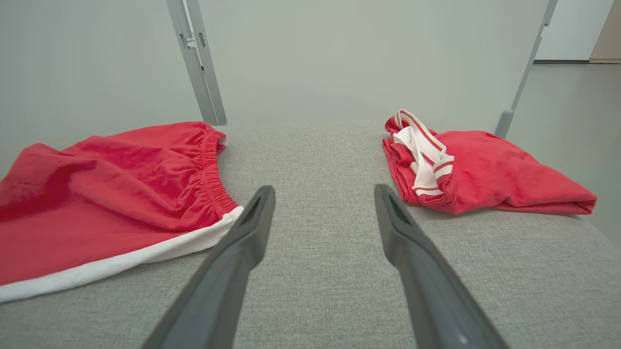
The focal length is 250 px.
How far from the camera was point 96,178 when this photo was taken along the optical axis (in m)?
0.254

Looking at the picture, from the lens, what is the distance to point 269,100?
78.3 centimetres

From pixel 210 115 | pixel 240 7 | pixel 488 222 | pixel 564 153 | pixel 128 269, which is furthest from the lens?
pixel 564 153

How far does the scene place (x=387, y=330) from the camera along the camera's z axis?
0.565ft

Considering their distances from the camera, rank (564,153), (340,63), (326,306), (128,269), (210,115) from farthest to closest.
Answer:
(564,153)
(210,115)
(340,63)
(128,269)
(326,306)

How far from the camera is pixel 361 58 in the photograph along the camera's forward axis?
724mm

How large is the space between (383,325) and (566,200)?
0.243 m

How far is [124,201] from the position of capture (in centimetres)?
24.2

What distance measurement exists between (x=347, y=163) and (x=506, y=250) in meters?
0.189

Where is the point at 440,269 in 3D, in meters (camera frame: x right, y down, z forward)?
(0.035, 0.026, 0.066)

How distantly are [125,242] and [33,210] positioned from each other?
13.9 centimetres

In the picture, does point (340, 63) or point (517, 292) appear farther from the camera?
point (340, 63)

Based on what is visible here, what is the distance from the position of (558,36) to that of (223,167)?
142.22 inches

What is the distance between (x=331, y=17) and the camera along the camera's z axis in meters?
0.662

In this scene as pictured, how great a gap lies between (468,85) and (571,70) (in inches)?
111.34

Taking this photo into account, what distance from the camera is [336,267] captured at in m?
0.209

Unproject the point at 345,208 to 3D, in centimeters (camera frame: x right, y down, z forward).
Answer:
(3.6, 3.6, 26.2)

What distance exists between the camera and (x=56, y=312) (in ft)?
0.605

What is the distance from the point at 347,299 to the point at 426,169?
16.4 centimetres

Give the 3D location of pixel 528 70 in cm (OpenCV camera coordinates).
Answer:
(70.1, -33.5, 76.6)

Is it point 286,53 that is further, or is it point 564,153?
point 564,153

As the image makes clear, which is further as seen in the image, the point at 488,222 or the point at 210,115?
the point at 210,115

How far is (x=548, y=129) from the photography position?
58.80 inches
